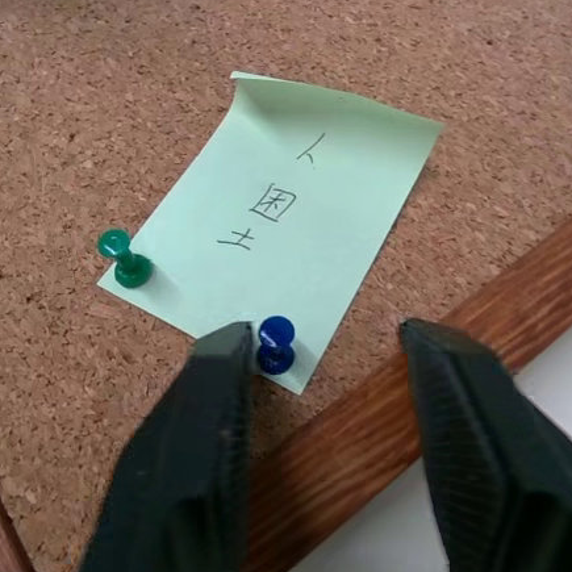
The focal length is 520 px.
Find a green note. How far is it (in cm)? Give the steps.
Position in the image: (282, 225)
Endpoints: (193, 164), (372, 261)
Apparent size = sqrt((372 - 193)^2 + (261 - 164)^2) = 204 px
Physical size ≈ 5.1 cm
Depth = focal length * physical size / apparent size = 520 * 5.1 / 204 = 13.0 cm
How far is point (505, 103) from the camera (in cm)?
14.2
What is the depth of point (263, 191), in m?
0.126
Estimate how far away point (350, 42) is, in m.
0.151
